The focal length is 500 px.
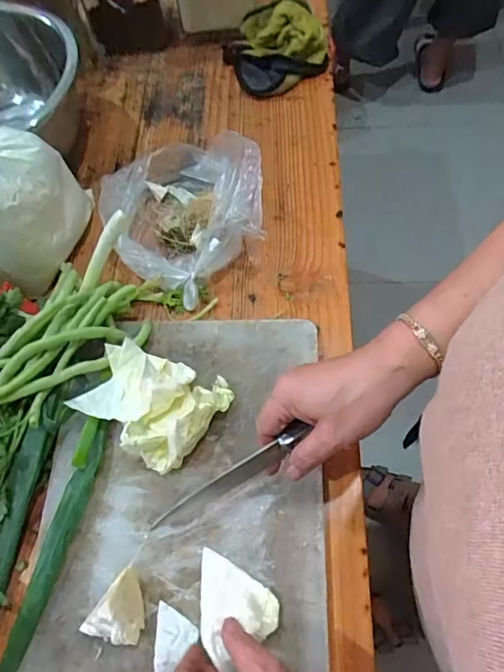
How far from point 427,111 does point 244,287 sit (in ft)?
4.34

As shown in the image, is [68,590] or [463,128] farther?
[463,128]

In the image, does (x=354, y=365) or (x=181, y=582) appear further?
(x=181, y=582)

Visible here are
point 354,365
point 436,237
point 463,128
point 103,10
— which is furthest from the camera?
point 436,237

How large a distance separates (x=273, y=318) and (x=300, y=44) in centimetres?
38.2

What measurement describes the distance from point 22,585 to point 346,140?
1.41 metres

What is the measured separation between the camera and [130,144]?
24.86 inches

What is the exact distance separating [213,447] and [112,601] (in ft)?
0.48

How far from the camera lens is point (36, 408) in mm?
443

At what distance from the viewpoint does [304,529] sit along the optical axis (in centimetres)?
42.1

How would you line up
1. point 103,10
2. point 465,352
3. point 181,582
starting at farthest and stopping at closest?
1. point 103,10
2. point 181,582
3. point 465,352

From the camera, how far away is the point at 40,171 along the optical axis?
473mm

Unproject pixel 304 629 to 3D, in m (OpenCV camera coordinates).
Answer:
(0.042, 0.231, 0.390)

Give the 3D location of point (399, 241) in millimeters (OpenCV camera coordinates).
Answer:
(528, -340, 1776)

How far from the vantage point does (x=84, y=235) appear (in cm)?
56.8

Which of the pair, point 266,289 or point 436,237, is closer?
point 266,289

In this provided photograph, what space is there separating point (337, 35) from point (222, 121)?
0.99m

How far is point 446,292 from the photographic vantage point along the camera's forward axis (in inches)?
13.51

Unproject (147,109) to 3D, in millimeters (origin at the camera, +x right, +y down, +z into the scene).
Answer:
(-139, -301, 658)

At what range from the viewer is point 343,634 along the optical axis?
1.286 ft

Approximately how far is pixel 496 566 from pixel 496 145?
173.0 cm

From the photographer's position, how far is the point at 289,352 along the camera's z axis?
48.9cm

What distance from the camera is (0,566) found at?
416 mm
